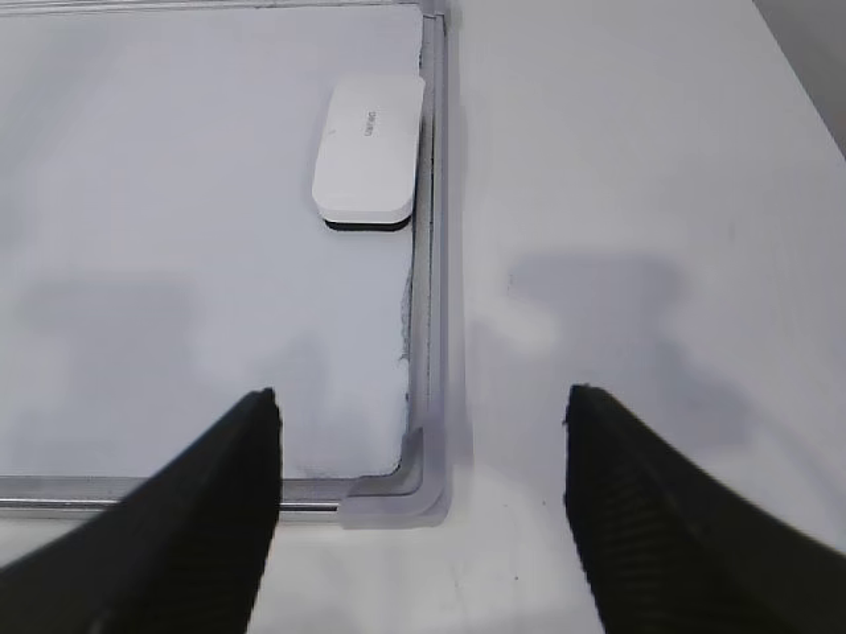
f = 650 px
Operator: Depth of the eraser located at (369, 149) from the viewer?
Robot: 15.8 in or so.
Operator: the eraser located at (369, 149) how wide
Robot: Around 2.5 in across.
Operator: If I'm looking through this camera, how far away is the table located at (635, 200)?
Robot: Maybe 16.5 in.
